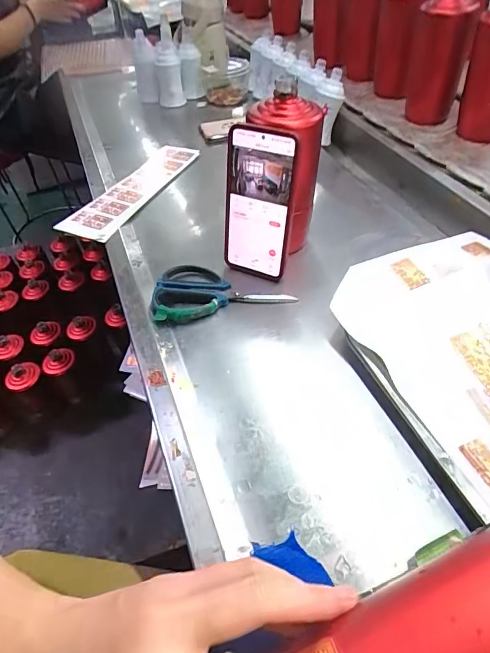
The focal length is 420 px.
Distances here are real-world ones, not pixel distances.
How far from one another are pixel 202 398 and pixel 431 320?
0.831ft

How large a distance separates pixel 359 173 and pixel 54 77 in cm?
89.8

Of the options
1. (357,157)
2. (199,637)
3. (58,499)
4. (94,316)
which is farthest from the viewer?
(94,316)

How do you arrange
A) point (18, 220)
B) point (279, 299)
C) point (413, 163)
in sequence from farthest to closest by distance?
point (18, 220) → point (413, 163) → point (279, 299)

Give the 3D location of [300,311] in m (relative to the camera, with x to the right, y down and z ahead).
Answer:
(0.065, -0.018, 0.493)

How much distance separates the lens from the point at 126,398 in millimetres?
1134

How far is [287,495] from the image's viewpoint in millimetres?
340

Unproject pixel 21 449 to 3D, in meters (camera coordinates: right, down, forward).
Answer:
(-0.566, 0.312, 1.054)

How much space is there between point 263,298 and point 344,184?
1.059ft

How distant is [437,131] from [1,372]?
1.077 meters

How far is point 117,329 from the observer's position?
111.8 centimetres

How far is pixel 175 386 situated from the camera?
416 mm

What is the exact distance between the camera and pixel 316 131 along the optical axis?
0.469 meters

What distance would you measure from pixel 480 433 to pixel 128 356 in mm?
573

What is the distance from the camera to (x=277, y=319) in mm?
484

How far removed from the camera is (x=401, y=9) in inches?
31.23

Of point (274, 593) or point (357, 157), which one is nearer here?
point (274, 593)

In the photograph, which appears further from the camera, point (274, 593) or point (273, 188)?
point (273, 188)

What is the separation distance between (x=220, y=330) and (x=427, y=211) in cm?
39.3

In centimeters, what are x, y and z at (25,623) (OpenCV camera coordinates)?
(-11.2, 15.1, 21.2)

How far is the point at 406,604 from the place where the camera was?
0.191m

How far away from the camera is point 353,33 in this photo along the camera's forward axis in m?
0.902

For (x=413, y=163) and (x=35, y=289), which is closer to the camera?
(x=413, y=163)
